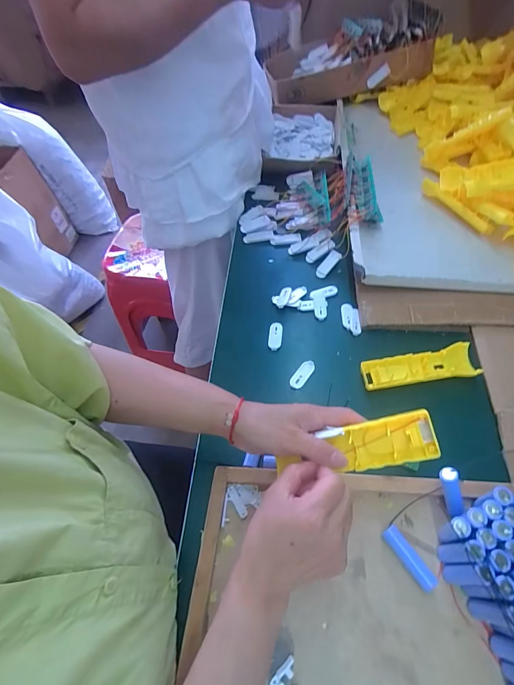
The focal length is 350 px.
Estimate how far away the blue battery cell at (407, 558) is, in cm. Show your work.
Opposite edges: (386, 529), (434, 589)
Physical span ≈ 8.2 cm
Apparent span = sqrt((434 - 386)^2 + (589 - 529)^2) = 77 px
Depth = focal length * physical span / apparent span = 350 * 8.2 / 77 = 37.3 cm
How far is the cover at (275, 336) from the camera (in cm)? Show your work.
Opposite edges: (276, 322), (274, 351)
Physical span ≈ 4.6 cm
Apparent span = sqrt((276 - 274)^2 + (351 - 322)^2) = 29 px
Depth = focal length * physical span / apparent span = 350 * 4.6 / 29 = 55.5 cm
